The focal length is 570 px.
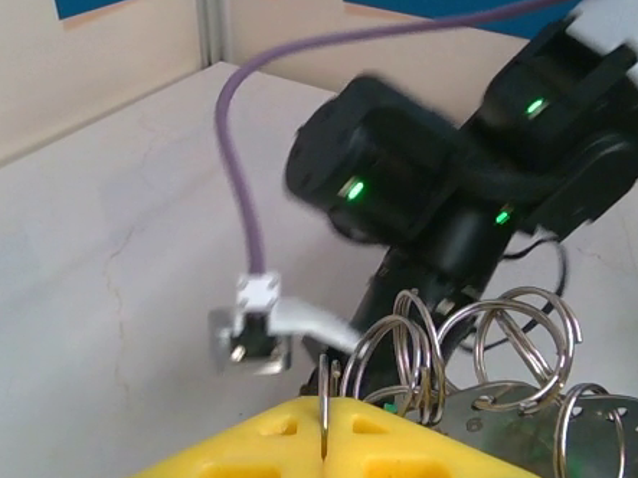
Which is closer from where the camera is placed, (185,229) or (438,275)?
(438,275)

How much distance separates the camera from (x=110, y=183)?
0.637 meters

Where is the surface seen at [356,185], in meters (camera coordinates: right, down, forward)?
(0.016, -0.024, 0.249)

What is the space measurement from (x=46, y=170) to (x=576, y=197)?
0.593 meters

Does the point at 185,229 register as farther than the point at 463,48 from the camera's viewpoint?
No

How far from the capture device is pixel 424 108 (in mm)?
253

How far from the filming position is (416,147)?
24.8 cm

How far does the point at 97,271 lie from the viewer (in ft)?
1.720

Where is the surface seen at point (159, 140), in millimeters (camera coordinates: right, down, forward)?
(-204, -126, 718)

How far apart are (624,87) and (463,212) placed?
0.287 ft

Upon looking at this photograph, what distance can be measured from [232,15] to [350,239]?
29.17 inches

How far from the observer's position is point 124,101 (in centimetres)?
83.9

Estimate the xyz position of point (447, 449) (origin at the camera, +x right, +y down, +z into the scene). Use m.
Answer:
(0.016, 0.027, 0.074)

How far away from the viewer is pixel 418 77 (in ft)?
2.609

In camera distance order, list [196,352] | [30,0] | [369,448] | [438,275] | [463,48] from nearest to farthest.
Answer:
[369,448]
[438,275]
[196,352]
[30,0]
[463,48]

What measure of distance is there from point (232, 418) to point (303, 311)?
16.4 cm

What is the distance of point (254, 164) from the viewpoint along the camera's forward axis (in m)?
0.680

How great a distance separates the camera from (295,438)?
7.8cm

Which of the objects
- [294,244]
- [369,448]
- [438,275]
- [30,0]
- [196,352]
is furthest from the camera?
[30,0]

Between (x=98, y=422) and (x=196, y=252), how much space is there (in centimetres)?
19.2

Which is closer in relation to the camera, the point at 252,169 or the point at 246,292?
the point at 246,292

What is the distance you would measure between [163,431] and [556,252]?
1.314 feet

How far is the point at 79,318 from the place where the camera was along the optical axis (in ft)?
1.565
